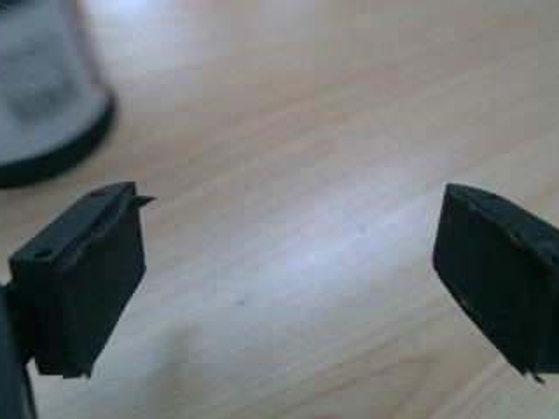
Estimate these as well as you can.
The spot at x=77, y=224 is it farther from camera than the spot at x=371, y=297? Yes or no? no
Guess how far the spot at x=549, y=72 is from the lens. Estimated at 233 millimetres.
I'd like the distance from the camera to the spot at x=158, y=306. The spot at x=158, y=306 sits about 136 millimetres away.
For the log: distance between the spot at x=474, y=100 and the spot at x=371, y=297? Straight line: 136 millimetres.
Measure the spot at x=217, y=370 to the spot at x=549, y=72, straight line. Looks like 253 millimetres.
